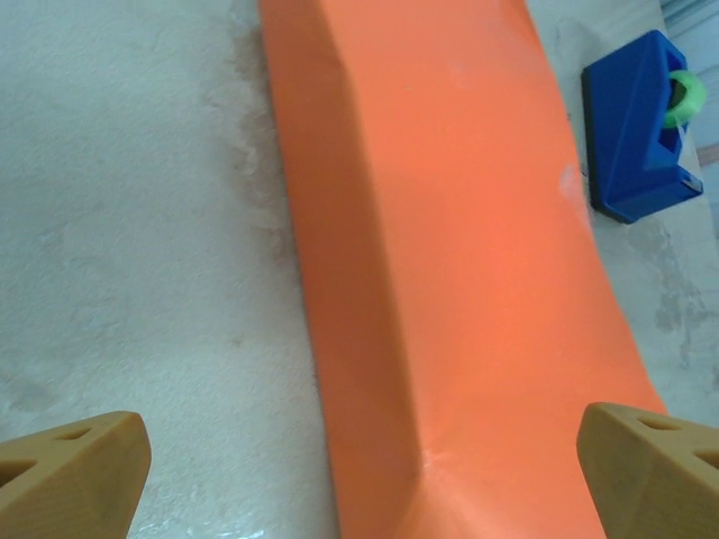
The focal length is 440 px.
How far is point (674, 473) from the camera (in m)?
0.067
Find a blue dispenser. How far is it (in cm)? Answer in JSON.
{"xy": [639, 126], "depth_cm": 36.8}
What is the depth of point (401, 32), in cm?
18.9
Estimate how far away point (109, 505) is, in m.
0.082
